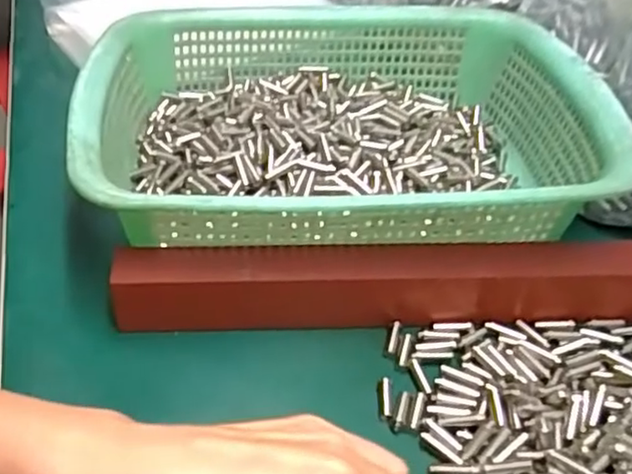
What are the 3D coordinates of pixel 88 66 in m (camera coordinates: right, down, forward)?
(-0.136, -0.102, 0.384)

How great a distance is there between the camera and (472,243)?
35.4 centimetres

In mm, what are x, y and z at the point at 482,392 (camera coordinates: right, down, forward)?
(80, 75, 321)

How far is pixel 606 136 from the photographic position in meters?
0.364

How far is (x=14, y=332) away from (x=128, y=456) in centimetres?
16.0

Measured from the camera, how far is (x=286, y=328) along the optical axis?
34.7 cm

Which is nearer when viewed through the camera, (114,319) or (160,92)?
(114,319)

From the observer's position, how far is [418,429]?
30.4 centimetres

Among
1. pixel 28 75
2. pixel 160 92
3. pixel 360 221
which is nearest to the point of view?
pixel 360 221

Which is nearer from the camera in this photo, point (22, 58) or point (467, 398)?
point (467, 398)

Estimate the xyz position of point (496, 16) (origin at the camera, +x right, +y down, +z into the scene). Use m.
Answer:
(0.125, -0.154, 0.480)

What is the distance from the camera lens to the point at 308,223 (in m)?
0.332

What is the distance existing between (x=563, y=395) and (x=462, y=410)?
0.045 meters

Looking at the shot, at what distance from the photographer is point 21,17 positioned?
1.972 feet

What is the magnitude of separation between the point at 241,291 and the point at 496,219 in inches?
5.33

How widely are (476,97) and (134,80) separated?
247 millimetres

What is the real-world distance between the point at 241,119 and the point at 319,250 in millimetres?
120

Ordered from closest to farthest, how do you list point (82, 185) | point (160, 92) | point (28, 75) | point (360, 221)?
point (82, 185) → point (360, 221) → point (160, 92) → point (28, 75)

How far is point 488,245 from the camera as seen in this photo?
354 millimetres

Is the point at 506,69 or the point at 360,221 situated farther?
the point at 506,69

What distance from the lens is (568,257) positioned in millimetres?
350

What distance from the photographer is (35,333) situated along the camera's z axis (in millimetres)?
333

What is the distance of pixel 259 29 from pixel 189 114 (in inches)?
3.08
